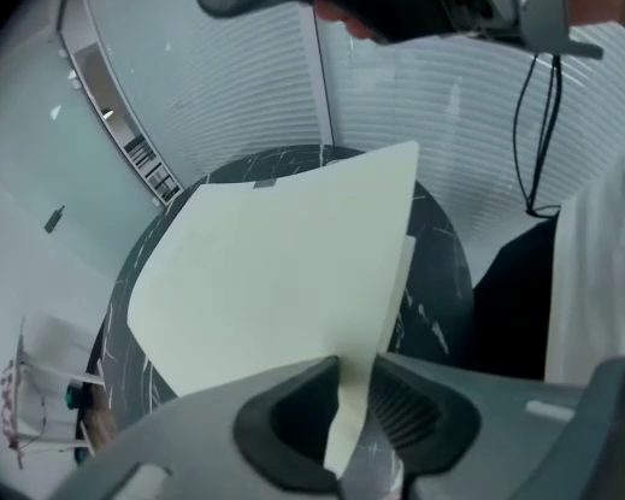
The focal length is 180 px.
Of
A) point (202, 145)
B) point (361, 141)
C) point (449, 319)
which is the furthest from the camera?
point (202, 145)

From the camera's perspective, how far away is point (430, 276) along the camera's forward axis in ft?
0.604

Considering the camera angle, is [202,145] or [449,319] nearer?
[449,319]

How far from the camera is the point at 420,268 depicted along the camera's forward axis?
19.3 centimetres

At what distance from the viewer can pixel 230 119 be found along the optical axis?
21.22 inches

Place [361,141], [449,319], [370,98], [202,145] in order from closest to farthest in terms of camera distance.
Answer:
[449,319]
[370,98]
[361,141]
[202,145]

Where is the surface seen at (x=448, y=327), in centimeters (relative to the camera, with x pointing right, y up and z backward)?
(14.2, -8.1, -14.8)

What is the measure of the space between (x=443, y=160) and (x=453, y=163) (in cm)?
2.8

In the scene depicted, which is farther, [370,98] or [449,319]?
[370,98]

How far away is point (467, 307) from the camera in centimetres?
15.2

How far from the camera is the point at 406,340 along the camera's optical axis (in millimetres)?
153

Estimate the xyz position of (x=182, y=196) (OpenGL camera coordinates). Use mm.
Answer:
(-392, 162, -499)

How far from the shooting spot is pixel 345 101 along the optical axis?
0.388 meters

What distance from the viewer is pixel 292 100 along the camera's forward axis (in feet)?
1.385

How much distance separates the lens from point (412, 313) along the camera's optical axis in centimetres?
16.6

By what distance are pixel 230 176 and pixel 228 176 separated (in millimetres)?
11

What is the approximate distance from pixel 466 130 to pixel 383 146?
0.715 feet

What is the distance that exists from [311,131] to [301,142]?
5.0 cm

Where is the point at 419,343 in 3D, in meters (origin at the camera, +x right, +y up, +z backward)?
(0.106, -0.095, -0.148)

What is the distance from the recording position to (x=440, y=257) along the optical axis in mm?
195

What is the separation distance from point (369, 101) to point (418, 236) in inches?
14.65

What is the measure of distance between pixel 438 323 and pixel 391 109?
0.470m
